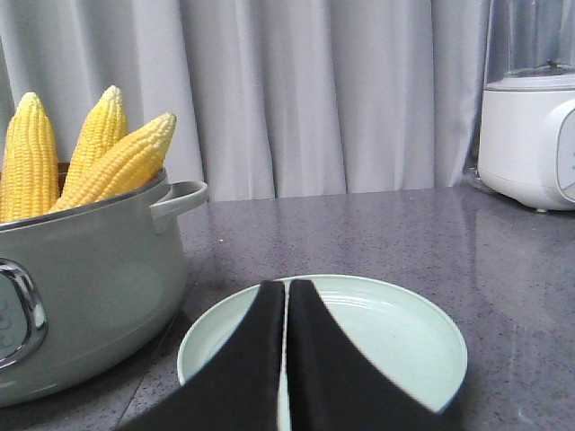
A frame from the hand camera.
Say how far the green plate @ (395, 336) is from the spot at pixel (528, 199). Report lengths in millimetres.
About 383 mm apart.
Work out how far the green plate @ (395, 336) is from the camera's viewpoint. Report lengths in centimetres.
Close to 34 cm.
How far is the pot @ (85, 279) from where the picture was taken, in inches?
About 12 in.
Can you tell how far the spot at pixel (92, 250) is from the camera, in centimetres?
Approximately 30 cm.
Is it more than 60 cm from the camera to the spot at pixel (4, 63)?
Yes
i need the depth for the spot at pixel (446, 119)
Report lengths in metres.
0.76 m, roughly.
